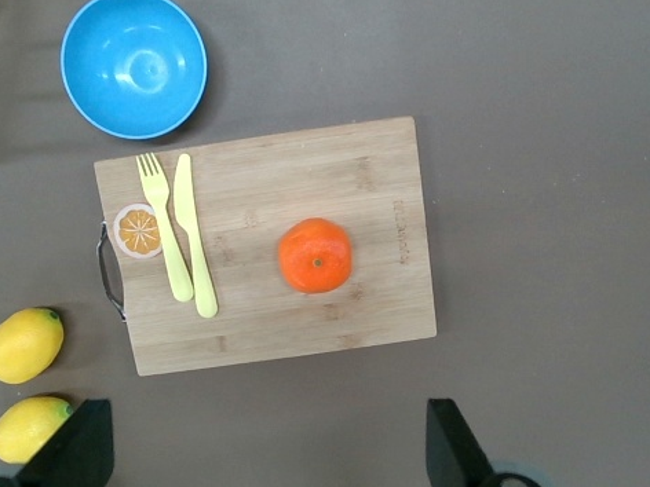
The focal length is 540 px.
Tell me how much farther the gripper must advance to line up with the orange at pixel (314, 256). Measure in cm.
=> About 33.4 centimetres.
Checking alignment with the orange at pixel (314, 256): does the arm go left or right?
=> Right, judging by the image.
